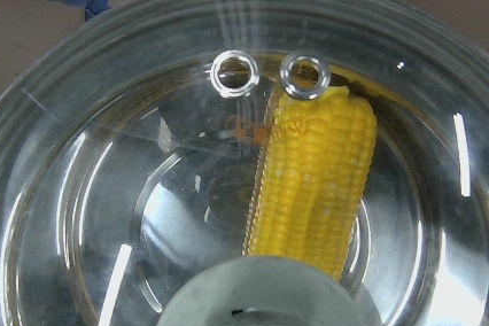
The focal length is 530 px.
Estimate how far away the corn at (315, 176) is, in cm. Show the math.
Real size ≈ 4.9 cm
Opposite edges: (261, 162), (363, 189)
Apparent size = √((363 − 261)² + (189 − 162)²) = 106 px
Depth = focal length × real size ÷ apparent size = 530 × 4.9 ÷ 106 = 24.5 cm
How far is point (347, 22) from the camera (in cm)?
18.7
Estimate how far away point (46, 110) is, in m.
0.192
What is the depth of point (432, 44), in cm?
18.4
